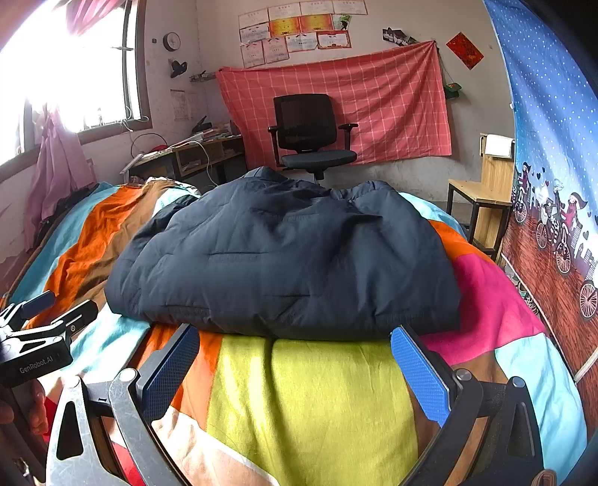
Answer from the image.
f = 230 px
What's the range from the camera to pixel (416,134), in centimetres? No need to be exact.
151
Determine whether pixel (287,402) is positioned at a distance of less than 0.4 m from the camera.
yes
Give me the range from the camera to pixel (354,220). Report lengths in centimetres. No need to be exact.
27
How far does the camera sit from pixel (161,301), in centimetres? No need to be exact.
27
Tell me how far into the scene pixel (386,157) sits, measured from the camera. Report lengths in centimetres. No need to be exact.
167
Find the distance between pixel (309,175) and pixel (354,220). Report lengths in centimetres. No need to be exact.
172
